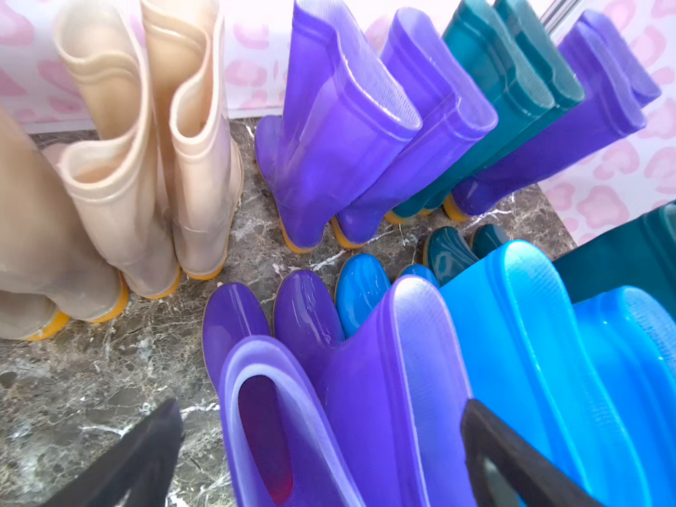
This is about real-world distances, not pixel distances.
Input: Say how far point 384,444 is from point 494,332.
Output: About 10.3 cm
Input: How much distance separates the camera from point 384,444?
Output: About 15.8 cm
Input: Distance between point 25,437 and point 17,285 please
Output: About 20.7 cm
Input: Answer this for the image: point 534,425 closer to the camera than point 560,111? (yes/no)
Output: Yes
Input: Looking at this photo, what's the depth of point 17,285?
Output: About 18.9 cm
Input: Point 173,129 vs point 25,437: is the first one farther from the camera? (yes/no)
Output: No
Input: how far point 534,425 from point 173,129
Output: About 26.4 cm
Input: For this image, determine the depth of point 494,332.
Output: About 20.2 cm
